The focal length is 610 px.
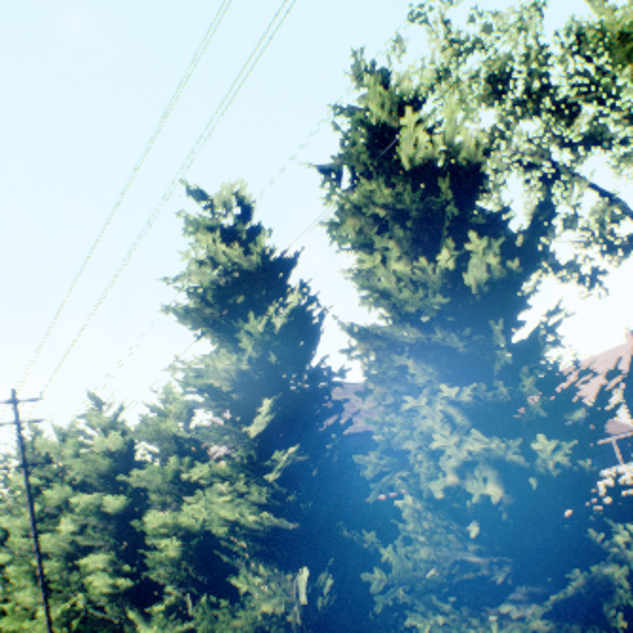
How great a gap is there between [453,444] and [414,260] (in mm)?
2790

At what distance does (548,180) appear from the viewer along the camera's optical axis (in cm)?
2749

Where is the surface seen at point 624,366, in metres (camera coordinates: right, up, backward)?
(27.27, -4.71, -53.46)

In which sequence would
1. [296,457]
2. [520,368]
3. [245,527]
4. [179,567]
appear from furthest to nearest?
[179,567] > [296,457] > [245,527] > [520,368]

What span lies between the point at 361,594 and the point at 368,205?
24.8ft

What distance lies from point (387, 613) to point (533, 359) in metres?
5.45

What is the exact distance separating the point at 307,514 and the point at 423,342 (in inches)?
203

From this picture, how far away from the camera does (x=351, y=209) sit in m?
9.44

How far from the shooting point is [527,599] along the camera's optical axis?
7709mm

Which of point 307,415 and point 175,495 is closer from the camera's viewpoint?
point 307,415

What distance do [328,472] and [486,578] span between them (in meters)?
4.38

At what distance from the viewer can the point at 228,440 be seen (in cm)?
1196

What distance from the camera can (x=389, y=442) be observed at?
8.52 metres

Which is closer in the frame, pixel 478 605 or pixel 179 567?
pixel 478 605

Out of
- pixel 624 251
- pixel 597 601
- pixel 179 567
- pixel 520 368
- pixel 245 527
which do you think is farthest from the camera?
pixel 624 251

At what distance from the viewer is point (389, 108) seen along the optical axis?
10.2 metres

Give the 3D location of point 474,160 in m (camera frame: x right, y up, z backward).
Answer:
(2.37, 2.27, -9.37)

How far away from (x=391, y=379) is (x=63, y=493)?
69.6ft

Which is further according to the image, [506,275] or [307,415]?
[307,415]

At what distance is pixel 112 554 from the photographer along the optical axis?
19782 mm

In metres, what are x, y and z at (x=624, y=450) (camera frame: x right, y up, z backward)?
(25.30, -11.17, -48.82)

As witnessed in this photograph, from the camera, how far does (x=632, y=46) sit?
2229 centimetres

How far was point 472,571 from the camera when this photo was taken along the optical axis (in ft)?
28.3
